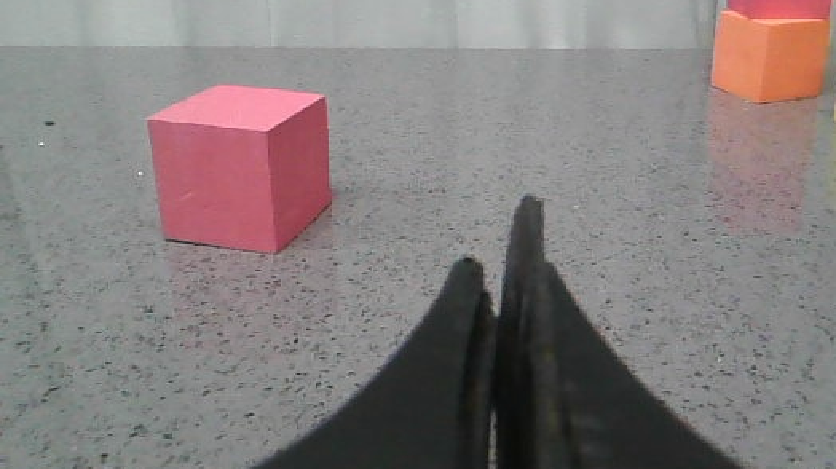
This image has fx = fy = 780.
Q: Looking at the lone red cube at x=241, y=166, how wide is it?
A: 7.9 cm.
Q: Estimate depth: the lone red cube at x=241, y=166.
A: 35.3 cm.
